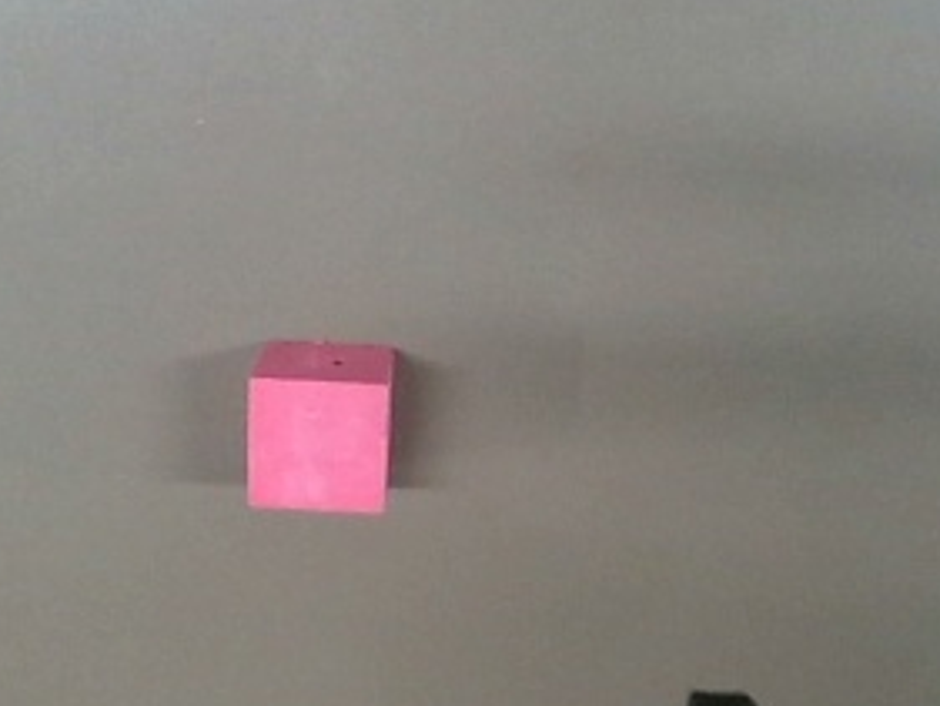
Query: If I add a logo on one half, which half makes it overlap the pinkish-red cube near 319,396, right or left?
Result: left
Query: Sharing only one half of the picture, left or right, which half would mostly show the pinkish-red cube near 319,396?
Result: left
